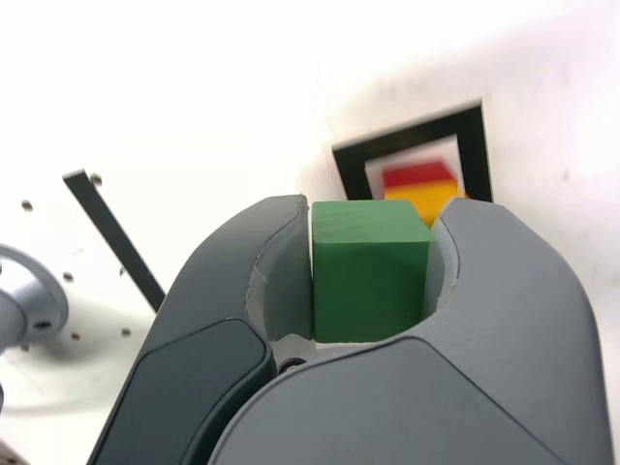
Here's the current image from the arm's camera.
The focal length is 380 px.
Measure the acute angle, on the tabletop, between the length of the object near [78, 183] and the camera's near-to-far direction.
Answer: roughly 24 deg
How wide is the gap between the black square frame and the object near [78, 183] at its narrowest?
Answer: roughly 17.2 cm
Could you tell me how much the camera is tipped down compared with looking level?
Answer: roughly 61 deg
